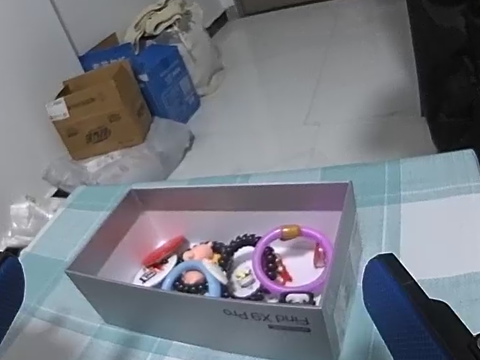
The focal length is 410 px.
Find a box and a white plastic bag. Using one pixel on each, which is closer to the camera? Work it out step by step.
Box: at (153, 214), depth ≈ 34.3 cm
White plastic bag: at (153, 159), depth ≈ 122.5 cm
Depths: 34.3 < 122.5
Answer: box
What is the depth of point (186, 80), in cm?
157.5
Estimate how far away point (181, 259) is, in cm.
31.7
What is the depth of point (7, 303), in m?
0.088
